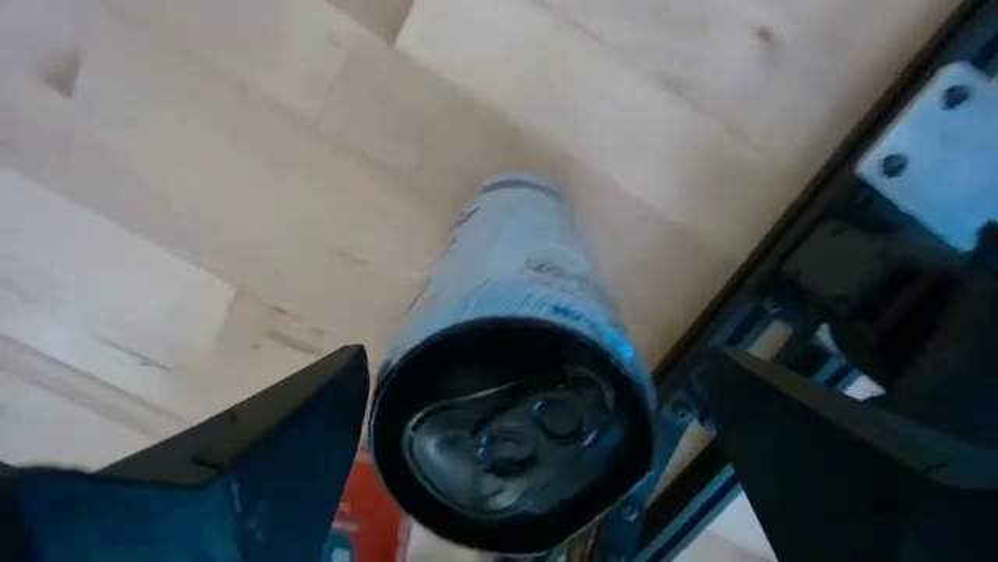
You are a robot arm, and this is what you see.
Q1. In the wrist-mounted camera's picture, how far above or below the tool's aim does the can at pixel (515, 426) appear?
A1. 0.5 cm down in the tool frame.

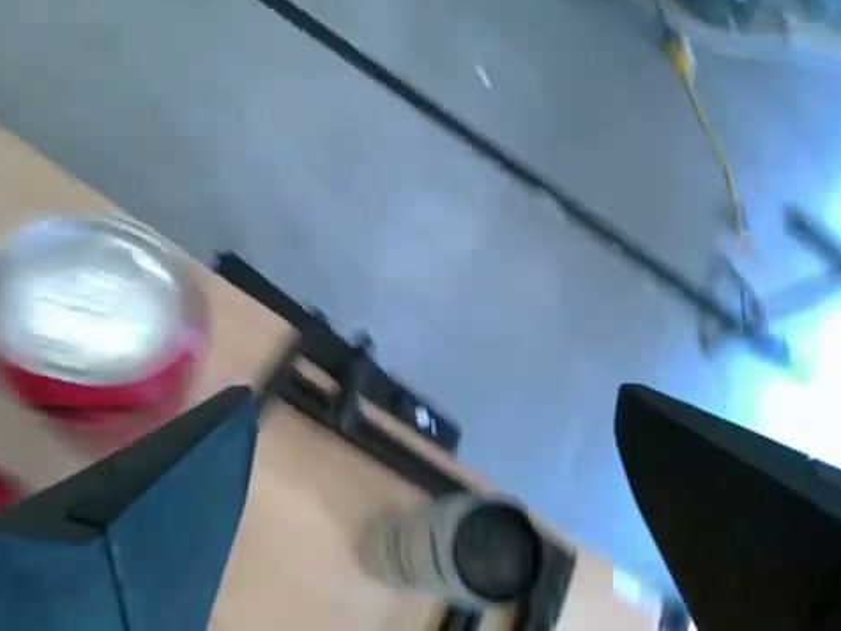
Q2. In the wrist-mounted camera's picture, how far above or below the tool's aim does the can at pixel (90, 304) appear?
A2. 0.1 cm up in the tool frame.

